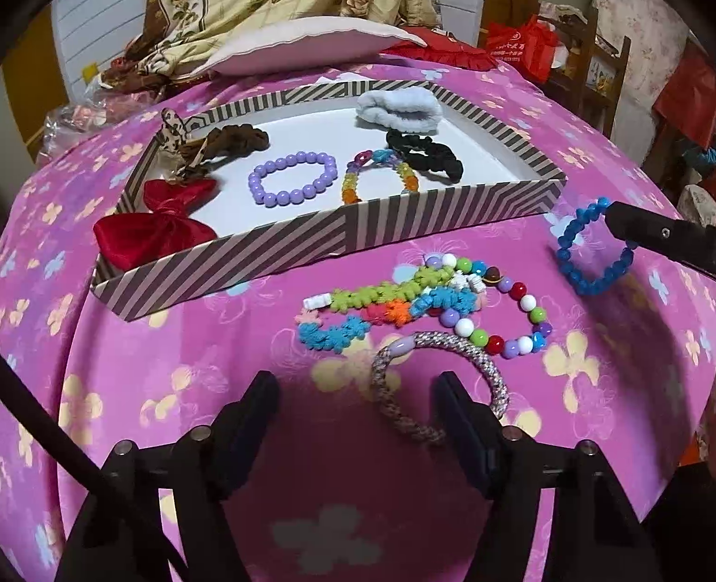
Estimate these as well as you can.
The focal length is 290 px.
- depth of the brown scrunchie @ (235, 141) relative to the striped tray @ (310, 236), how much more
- ~7.2 cm
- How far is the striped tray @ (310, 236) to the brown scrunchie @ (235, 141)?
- ~15.3 cm
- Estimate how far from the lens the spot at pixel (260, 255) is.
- ~13.7 cm
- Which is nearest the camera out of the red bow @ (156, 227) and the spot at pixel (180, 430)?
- the spot at pixel (180, 430)
